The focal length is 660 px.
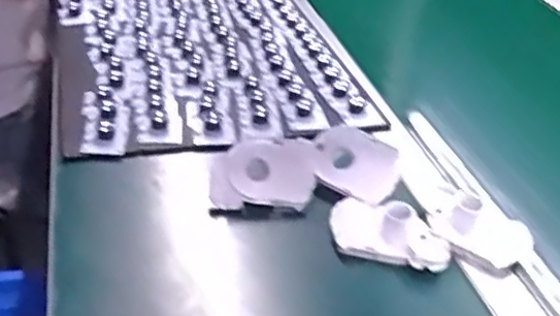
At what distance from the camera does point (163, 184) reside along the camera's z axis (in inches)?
24.96

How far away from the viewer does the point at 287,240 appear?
1.982ft

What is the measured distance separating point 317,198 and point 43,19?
0.590 meters

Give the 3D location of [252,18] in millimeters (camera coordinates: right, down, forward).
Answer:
(-40, -198, 925)

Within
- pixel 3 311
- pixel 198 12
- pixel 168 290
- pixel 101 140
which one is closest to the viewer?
pixel 168 290

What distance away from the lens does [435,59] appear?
63.55 inches

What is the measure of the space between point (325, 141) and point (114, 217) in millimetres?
221

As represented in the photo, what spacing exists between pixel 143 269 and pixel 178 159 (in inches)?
6.05

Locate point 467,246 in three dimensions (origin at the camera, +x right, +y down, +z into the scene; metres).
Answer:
(0.164, 0.077, 0.595)

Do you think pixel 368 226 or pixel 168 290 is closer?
pixel 168 290

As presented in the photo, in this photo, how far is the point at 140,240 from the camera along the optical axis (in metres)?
0.565

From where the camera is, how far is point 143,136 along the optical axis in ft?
2.257

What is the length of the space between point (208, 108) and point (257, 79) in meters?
0.086

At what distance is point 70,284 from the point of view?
0.515 meters

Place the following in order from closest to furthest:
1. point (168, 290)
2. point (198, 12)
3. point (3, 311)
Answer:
point (168, 290), point (3, 311), point (198, 12)

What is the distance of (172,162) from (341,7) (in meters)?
1.028

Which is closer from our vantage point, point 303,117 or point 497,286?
point 497,286

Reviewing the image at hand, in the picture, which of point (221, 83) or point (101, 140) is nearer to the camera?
point (101, 140)

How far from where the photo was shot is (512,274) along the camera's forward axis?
0.595 metres

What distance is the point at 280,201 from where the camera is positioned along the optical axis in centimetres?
62.2

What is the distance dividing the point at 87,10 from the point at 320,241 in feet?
1.694

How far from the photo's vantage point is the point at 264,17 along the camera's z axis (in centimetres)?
92.8

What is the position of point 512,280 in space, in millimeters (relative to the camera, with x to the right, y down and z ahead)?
(199, 105, 589)
